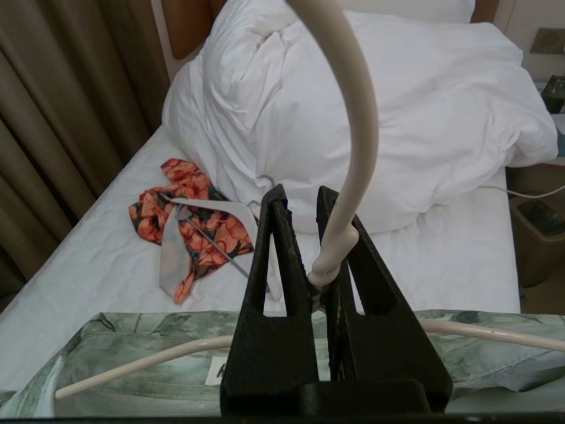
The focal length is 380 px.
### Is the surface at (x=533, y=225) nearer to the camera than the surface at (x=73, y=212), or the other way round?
surface at (x=533, y=225)

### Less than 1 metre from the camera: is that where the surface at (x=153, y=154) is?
No.

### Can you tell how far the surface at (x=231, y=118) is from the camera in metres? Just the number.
0.98

